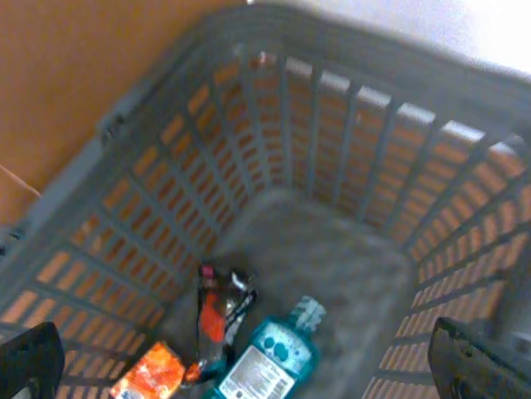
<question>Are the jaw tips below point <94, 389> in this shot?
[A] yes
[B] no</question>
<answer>B</answer>
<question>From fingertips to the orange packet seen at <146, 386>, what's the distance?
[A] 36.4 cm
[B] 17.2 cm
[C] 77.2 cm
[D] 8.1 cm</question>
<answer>A</answer>
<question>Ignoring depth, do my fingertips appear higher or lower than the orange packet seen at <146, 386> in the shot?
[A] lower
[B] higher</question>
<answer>B</answer>
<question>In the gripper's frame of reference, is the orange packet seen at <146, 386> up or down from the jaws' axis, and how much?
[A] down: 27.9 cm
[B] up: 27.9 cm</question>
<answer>A</answer>
